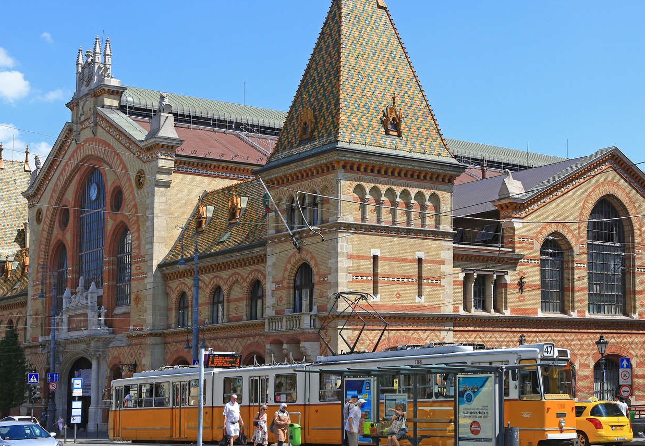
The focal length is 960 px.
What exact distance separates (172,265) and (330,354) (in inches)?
610

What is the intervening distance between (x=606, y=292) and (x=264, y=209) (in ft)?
58.2

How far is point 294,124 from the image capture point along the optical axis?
43.2m

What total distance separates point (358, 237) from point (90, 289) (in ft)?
80.1

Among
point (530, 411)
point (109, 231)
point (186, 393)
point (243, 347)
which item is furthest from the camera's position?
point (109, 231)

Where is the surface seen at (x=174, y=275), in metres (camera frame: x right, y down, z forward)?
(-7.91, 2.81, 51.88)

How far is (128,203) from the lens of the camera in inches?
2182

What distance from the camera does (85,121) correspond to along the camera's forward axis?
61.2 m

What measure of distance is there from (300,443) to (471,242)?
18556 mm

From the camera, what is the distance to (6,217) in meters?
79.5

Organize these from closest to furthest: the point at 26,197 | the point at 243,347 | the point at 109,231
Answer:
1. the point at 243,347
2. the point at 109,231
3. the point at 26,197

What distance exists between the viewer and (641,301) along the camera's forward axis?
49.0 metres

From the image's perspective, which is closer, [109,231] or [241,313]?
[241,313]

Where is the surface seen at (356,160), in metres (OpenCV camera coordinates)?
(1.41, -2.56, 39.54)

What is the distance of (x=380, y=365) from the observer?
92.4 ft

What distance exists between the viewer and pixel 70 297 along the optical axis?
6076cm

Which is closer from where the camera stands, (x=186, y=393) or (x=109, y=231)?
(x=186, y=393)

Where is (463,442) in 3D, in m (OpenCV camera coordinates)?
(3.81, 5.95, 26.11)

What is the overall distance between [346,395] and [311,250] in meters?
10.5

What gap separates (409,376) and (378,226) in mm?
12730

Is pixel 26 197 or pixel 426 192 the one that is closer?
pixel 426 192

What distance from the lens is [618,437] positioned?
29980mm

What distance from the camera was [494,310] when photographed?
44734 millimetres
